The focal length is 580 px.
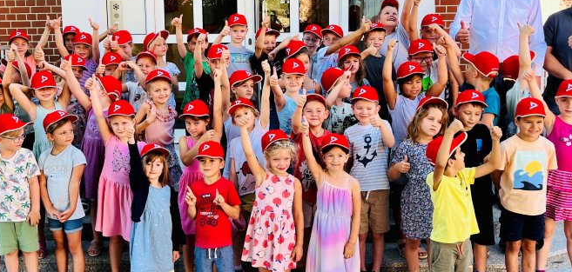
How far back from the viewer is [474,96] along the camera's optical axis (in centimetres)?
401

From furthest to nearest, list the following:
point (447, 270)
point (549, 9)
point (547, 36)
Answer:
point (549, 9)
point (547, 36)
point (447, 270)

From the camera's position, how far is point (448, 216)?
383cm

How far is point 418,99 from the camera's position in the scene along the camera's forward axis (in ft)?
14.9

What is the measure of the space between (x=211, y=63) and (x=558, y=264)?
3217 mm

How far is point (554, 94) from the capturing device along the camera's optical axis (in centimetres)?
513

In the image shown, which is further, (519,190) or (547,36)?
(547,36)

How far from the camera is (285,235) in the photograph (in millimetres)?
3880

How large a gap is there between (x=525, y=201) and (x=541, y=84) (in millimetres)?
2253

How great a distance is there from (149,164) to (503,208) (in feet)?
8.05

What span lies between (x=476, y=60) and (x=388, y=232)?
5.15 ft

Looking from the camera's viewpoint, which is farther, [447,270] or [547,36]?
[547,36]

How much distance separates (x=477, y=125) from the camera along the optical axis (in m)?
4.21

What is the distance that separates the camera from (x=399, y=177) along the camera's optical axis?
4215 mm

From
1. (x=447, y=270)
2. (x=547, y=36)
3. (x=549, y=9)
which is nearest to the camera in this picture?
(x=447, y=270)

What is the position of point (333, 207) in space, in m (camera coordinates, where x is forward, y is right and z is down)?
(3.90, 0.31, 0.47)

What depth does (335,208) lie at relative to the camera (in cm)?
390

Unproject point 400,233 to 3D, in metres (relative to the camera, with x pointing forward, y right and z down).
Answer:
(4.80, 0.92, 0.79)

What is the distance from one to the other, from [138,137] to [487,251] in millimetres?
2806

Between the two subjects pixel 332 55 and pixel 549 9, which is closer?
pixel 332 55

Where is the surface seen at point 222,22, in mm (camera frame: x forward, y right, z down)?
(7344, -815, -1462)

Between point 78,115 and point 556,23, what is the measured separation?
4.16 metres

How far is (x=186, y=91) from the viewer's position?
202 inches
